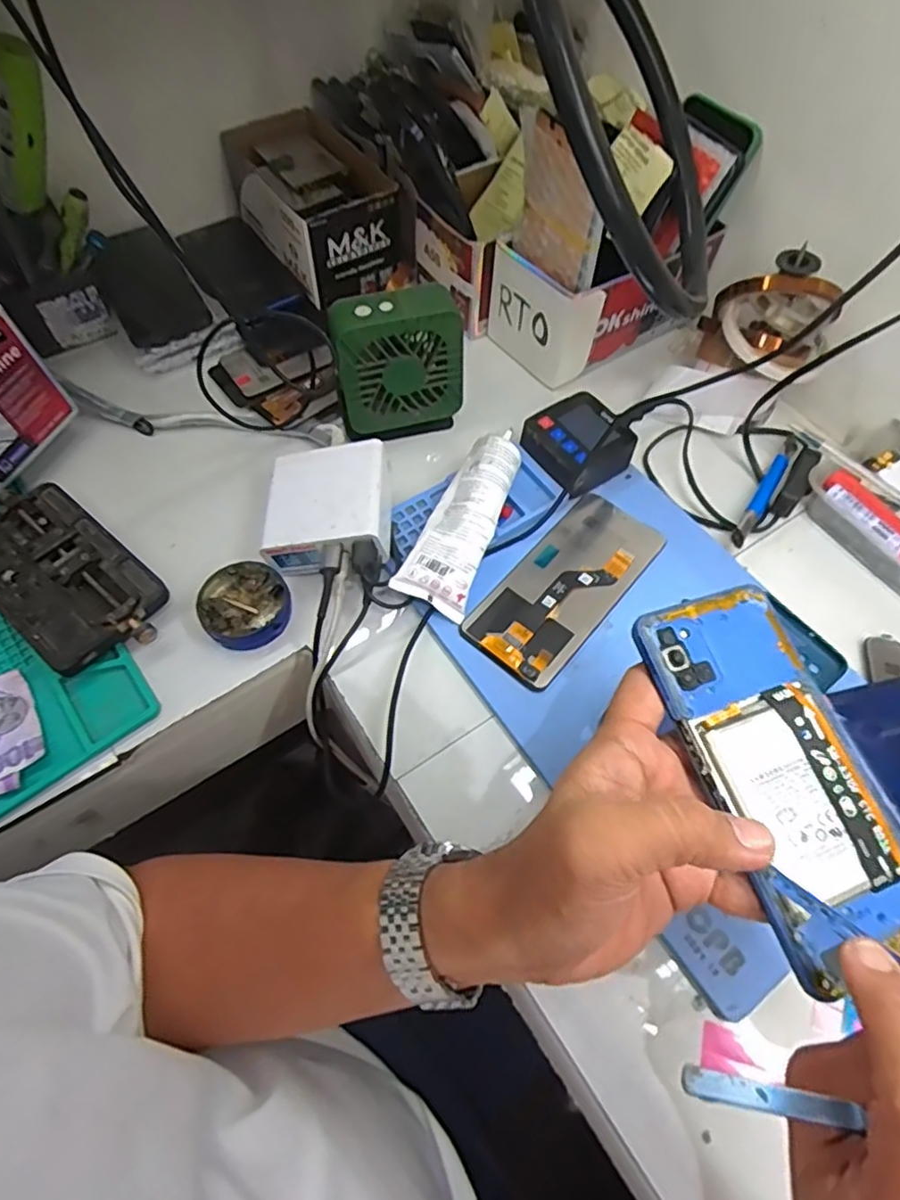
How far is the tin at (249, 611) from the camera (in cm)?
43.6
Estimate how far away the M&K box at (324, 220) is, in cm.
60.8
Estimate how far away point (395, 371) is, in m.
0.46
